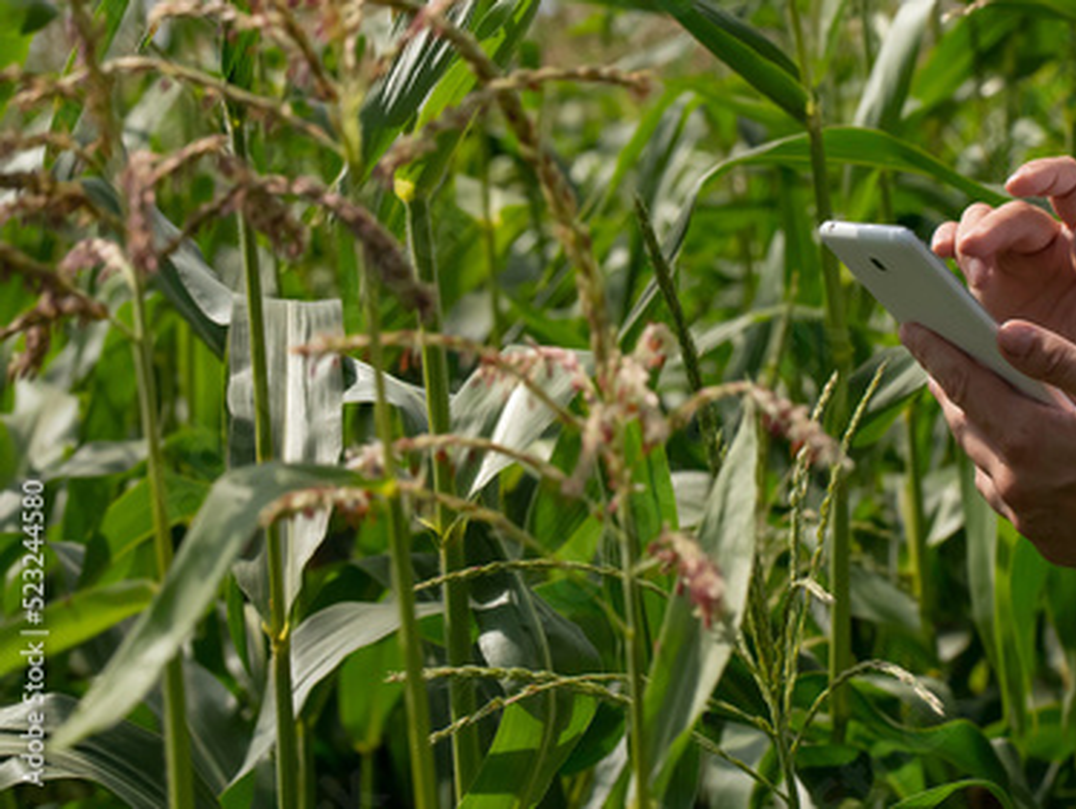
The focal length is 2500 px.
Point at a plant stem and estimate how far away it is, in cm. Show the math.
Position in the image: (444, 516)
Edges: (421, 200), (461, 798)
Size in the image = sqrt((461 - 421)**2 + (798 - 200)**2) = 599 px
Real size ~ 35.7 cm
Distance = focal length * real size / size in the image = 2500 * 35.7 / 599 = 149.0 cm
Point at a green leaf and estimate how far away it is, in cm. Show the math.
Position in the image: (835, 154)
Edges: (674, 223), (1008, 197)
Size in the image = sqrt((1008 - 674)**2 + (223 - 197)**2) = 335 px
Real size ~ 23.6 cm
Distance = focal length * real size / size in the image = 2500 * 23.6 / 335 = 176.1 cm
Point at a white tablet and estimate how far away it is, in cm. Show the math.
Position in the image: (924, 295)
Edges: (827, 223), (1060, 401)
Size in the image = sqrt((1060 - 827)**2 + (401 - 223)**2) = 293 px
Real size ~ 17.0 cm
Distance = focal length * real size / size in the image = 2500 * 17.0 / 293 = 145.1 cm
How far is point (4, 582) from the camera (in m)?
2.089
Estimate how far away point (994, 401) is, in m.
1.466
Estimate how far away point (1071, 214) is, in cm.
160.4
